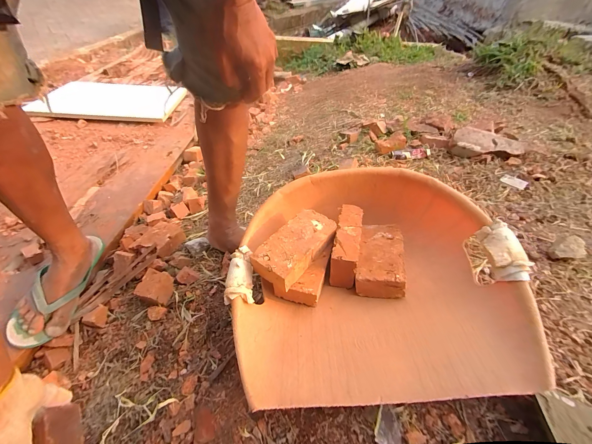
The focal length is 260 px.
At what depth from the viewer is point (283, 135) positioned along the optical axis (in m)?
1.022

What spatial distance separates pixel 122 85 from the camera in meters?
1.377

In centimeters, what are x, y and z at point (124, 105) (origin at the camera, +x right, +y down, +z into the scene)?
(-94.2, -64.4, 140.9)

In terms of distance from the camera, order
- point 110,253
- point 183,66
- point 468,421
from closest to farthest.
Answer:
1. point 468,421
2. point 183,66
3. point 110,253

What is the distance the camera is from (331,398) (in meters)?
0.325

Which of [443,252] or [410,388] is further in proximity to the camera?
[443,252]

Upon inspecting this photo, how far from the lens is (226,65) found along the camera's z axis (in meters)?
0.353

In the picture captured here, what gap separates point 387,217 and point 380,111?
0.631 meters

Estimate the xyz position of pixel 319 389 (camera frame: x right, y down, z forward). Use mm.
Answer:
(31, 221, 337)

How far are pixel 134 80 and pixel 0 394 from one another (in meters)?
1.614

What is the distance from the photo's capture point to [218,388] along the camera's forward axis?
42.5 centimetres

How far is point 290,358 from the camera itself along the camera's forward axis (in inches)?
14.79

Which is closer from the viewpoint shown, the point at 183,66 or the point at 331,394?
the point at 331,394

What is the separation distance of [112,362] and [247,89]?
0.560m

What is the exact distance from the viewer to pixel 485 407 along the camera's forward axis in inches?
12.96

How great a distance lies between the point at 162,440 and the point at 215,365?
11.6 cm

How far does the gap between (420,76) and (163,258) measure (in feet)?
4.373

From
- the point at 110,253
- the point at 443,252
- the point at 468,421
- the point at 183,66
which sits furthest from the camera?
the point at 110,253

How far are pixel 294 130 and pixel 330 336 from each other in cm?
85.5

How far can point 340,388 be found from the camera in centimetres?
33.2

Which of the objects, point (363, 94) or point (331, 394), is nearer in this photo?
point (331, 394)

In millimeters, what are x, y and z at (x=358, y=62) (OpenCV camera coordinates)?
(369, -937, 1501)

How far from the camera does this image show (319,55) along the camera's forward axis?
5.525 feet
